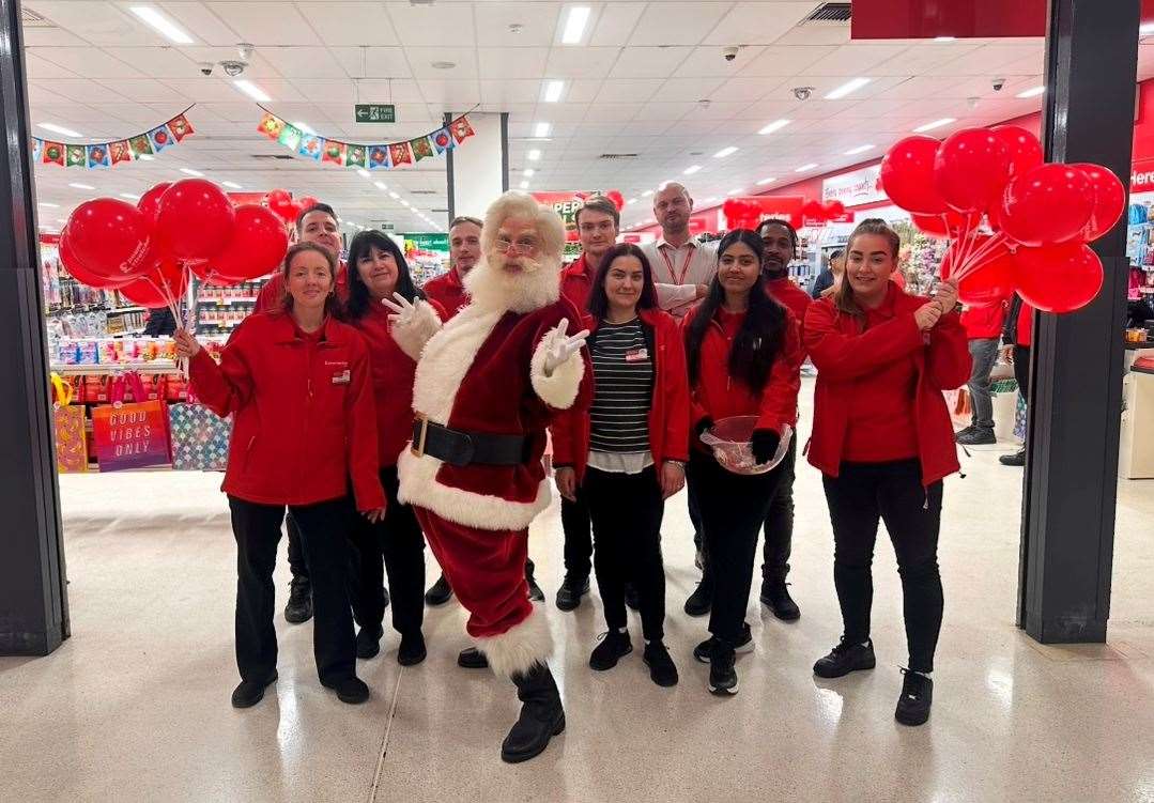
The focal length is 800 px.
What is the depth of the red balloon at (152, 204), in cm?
265.4
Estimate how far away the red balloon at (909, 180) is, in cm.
250.8
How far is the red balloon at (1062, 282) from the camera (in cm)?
236.3
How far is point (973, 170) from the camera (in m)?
2.326
